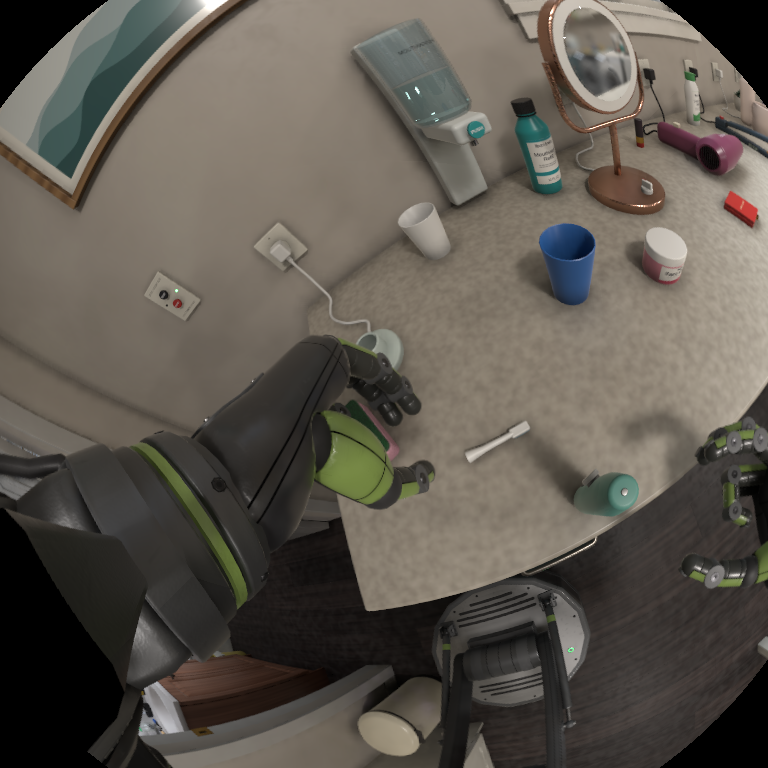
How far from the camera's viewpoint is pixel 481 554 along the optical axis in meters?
0.246

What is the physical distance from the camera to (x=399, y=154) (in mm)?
391

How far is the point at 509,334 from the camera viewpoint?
328mm

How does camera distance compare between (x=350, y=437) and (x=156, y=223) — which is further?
(x=156, y=223)

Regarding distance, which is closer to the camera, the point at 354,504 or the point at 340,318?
the point at 354,504

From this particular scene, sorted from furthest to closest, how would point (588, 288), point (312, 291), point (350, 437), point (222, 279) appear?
point (312, 291) → point (222, 279) → point (588, 288) → point (350, 437)

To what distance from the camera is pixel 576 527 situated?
0.676ft

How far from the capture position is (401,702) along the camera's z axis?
1.847ft

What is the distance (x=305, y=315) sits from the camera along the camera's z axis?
63.0 centimetres

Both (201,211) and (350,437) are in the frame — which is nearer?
(350,437)

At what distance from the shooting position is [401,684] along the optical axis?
0.780 meters

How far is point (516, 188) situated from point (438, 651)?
1.286 m

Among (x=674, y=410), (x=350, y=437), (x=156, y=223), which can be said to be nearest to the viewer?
(x=350, y=437)

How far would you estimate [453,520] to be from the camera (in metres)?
0.278

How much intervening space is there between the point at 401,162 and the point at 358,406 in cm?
43.4

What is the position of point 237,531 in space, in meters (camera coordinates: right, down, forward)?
(-0.035, 0.035, 0.055)

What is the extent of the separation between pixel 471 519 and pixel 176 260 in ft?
2.123

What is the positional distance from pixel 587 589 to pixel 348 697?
0.976 metres

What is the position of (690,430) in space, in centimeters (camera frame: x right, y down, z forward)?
(31.2, 4.7, 16.5)

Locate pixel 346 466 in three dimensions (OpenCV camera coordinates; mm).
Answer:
(-14, 30, 99)

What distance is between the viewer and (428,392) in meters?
0.361

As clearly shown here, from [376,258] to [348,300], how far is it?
0.362 feet

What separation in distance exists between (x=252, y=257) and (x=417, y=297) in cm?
33.1
